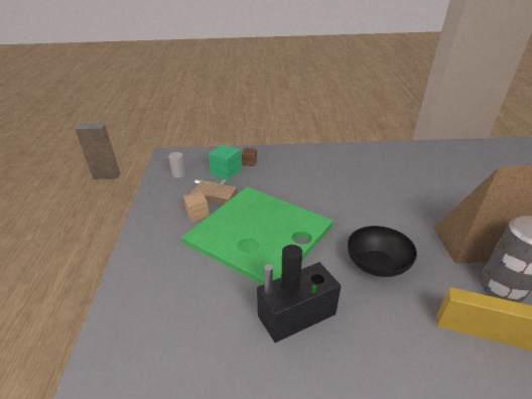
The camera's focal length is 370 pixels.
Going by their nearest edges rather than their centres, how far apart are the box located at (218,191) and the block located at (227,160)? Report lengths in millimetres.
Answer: approx. 45 mm
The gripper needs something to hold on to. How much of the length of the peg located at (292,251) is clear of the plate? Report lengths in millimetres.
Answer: approx. 64 mm
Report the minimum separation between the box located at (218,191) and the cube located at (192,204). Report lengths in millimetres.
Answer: approx. 17 mm
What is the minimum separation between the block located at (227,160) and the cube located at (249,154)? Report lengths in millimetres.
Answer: approx. 16 mm
